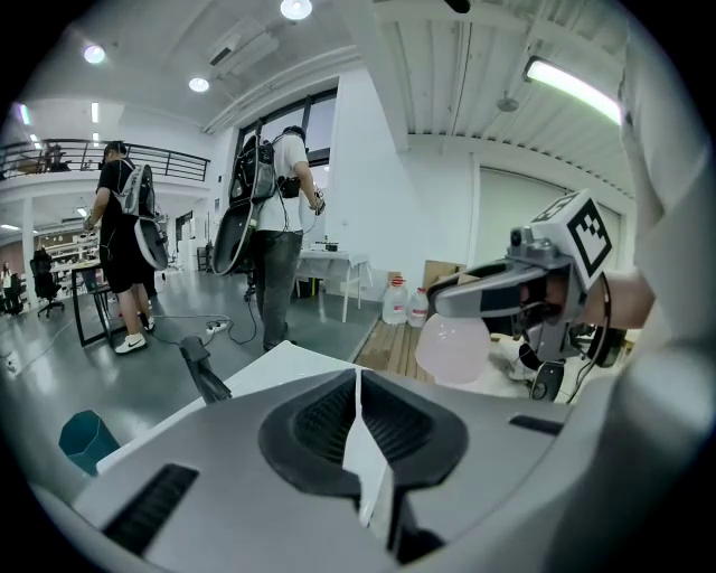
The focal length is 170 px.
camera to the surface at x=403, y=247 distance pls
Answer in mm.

2575 millimeters

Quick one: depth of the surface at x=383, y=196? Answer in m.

2.494 meters

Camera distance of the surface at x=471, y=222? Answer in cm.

214.7 centimeters

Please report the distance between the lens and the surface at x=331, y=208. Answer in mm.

2806 millimeters

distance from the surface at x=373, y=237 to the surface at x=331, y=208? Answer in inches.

36.2 inches

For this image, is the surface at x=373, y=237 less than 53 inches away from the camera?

no

